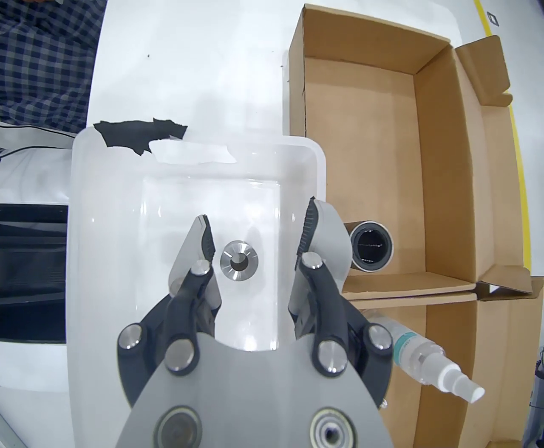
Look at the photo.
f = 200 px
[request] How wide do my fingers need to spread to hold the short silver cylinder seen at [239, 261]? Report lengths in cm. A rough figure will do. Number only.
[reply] 4
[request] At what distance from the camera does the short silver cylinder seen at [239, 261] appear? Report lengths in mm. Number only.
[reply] 202
